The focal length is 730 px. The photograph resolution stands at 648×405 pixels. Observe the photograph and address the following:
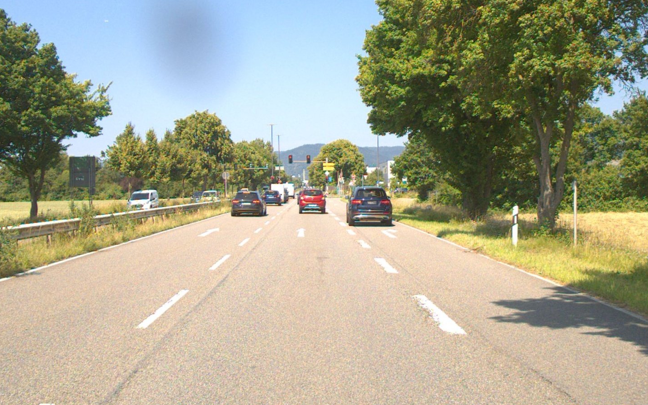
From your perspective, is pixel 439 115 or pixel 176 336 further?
pixel 439 115

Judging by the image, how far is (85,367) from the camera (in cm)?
633

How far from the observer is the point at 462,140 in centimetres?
3358

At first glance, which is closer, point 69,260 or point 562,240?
point 69,260

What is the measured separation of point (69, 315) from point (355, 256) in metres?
8.92

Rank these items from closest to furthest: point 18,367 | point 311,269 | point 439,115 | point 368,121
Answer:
point 18,367 → point 311,269 → point 439,115 → point 368,121

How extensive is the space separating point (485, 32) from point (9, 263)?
12768mm

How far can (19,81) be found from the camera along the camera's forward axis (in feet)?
146

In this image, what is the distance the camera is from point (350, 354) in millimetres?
6915

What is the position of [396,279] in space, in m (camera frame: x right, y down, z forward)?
(1.25, 1.27, 12.66)

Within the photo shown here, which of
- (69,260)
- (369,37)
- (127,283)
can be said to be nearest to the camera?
(127,283)

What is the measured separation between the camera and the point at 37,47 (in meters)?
48.1

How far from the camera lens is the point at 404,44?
32.3 meters

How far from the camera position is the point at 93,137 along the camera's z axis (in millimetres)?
52887

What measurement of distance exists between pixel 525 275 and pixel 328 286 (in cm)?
405

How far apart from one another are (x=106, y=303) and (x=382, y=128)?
26406 millimetres

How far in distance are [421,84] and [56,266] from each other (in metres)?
23.6

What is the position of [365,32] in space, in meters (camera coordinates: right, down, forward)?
(1.94, -7.55, 33.97)

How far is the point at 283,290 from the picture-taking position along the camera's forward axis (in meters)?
11.1

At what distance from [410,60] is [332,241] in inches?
424

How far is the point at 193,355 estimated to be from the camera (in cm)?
674

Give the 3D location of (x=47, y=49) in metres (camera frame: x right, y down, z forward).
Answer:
(-18.40, -9.73, 48.29)
